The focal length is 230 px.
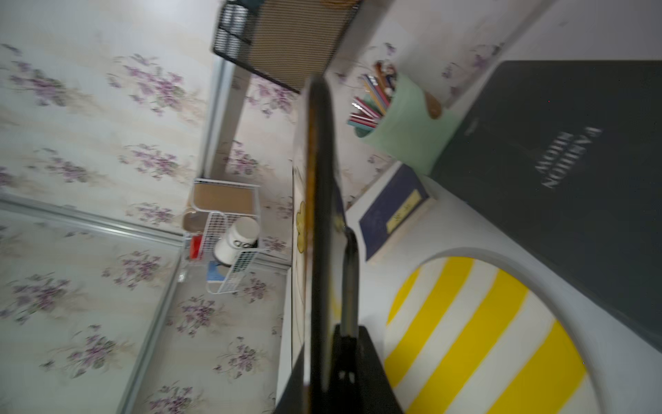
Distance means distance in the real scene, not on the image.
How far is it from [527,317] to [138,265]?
0.988m

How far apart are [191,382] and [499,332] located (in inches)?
32.55

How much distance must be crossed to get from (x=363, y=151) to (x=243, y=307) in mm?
691

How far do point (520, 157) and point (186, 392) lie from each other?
3.089 ft

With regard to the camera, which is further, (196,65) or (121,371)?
(121,371)

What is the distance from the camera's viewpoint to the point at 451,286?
32.7 cm

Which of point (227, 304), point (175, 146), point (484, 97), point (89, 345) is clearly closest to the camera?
point (484, 97)

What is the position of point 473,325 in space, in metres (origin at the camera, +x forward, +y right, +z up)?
(0.287, 0.173, -0.138)

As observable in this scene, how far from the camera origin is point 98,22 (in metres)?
0.382

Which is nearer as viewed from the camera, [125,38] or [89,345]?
[125,38]

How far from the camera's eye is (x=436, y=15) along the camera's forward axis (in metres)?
0.381

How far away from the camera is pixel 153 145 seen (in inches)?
22.17

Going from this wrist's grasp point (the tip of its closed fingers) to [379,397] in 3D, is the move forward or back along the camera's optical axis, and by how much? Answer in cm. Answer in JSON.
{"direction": "back", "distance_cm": 3.7}

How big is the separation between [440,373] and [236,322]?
0.737 metres

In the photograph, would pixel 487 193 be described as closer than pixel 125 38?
Yes

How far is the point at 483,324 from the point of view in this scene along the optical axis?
276 millimetres

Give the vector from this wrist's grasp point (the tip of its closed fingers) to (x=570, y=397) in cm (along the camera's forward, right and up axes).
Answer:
(10.5, 20.5, -10.4)

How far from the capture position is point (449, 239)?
14.01 inches

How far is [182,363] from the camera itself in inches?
27.52

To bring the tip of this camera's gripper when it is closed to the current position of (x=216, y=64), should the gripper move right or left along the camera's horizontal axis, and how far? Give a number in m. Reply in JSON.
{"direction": "left", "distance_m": 0.201}

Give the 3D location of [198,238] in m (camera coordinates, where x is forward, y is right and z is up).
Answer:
(0.708, -0.413, -0.092)

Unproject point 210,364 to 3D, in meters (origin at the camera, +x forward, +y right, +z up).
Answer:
(0.733, -0.390, -0.468)

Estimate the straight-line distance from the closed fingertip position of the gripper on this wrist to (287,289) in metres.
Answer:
0.888

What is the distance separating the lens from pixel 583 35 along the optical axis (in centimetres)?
27.8

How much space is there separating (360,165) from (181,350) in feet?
2.464

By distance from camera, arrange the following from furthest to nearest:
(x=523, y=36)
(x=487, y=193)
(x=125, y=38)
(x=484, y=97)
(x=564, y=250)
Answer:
1. (x=125, y=38)
2. (x=523, y=36)
3. (x=484, y=97)
4. (x=487, y=193)
5. (x=564, y=250)

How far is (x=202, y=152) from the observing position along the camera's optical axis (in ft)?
1.730
